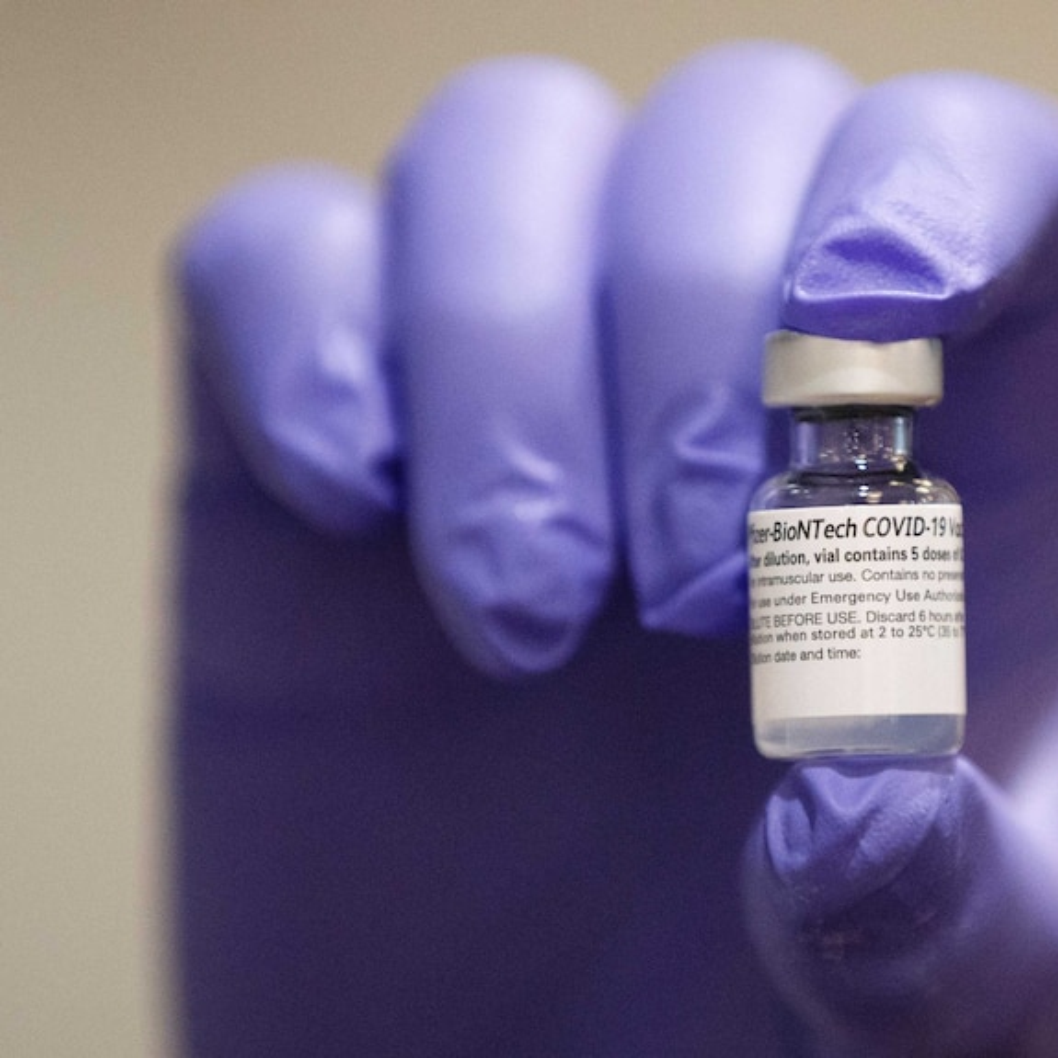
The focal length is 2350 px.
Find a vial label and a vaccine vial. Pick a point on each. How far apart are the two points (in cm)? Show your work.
Vial label: pixel (856, 611), depth ≈ 17.8 cm
Vaccine vial: pixel (856, 560), depth ≈ 17.8 cm
Offset across the image ≈ 0.4 cm
Depth offset = 17.8 − 17.8 = 0.0 cm
Total distance = √(offset across the image² + depth offset²) = √(0.4² + 0.0²) = 0.4 cm
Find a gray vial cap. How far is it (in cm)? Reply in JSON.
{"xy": [851, 372], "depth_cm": 17.9}
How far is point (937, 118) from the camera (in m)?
0.19
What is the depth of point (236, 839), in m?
0.23
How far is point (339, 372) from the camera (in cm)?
20.7
